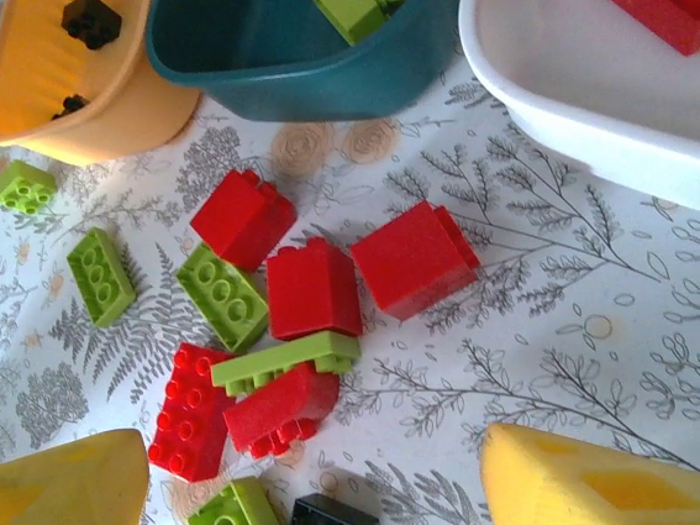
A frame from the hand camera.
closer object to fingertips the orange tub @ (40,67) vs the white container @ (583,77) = white container
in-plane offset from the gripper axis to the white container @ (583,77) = 118 mm to the right, 59 mm up
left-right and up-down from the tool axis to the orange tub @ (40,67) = 207 mm to the left, 56 mm up
